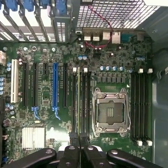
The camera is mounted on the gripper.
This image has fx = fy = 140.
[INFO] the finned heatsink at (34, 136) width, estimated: 46 millimetres
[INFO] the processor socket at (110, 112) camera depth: 291 millimetres
